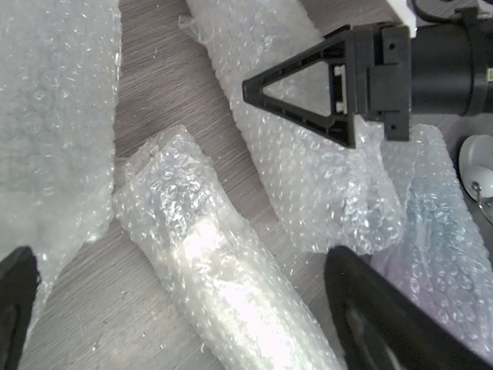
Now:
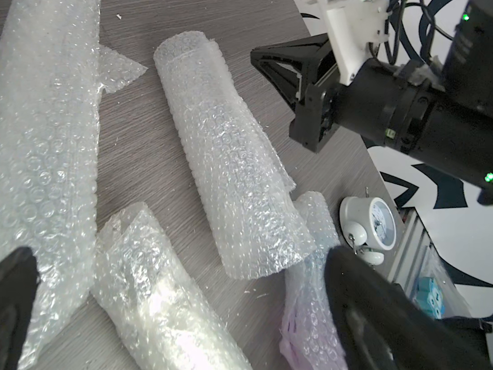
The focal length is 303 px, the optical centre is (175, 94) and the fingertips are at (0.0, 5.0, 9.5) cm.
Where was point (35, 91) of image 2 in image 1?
out of view
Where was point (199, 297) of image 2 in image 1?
[253, 244]
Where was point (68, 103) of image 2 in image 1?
out of view
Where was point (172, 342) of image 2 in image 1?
[214, 293]
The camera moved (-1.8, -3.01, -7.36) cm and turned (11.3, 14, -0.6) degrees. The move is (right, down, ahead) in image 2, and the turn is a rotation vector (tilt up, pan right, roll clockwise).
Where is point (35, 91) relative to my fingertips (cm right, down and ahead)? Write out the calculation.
Match in image 1: out of view, so can't triangulate
Depth by eye ≈ 21.8 cm
Right of the camera = (x - centre x) * depth / focal length = (35 - 175) * 21.8 / 303 = -10.1 cm
Down from the camera = (y - centre y) * depth / focal length = (91 - 94) * 21.8 / 303 = -0.2 cm
From the fingertips = (right, down, depth) - fingertips = (-10.1, -0.2, 21.8) - (0.0, 5.0, 9.5) = (-10.1, -5.2, 12.3) cm
If I closed now, would that point be between the fingertips? no
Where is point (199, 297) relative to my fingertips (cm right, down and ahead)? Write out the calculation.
Match in image 1: (253, 244)
Lens distortion: small, but non-square pixels can throw off triangulation
Depth by eye ≈ 26.8 cm
Right of the camera ≈ 2.1 cm
Down from the camera ≈ 16.9 cm
From the fingertips = (right, down, depth) - fingertips = (2.1, 16.9, 26.8) - (0.0, 5.0, 9.5) = (2.1, 11.9, 17.3) cm
If I closed now, would that point be between the fingertips? no
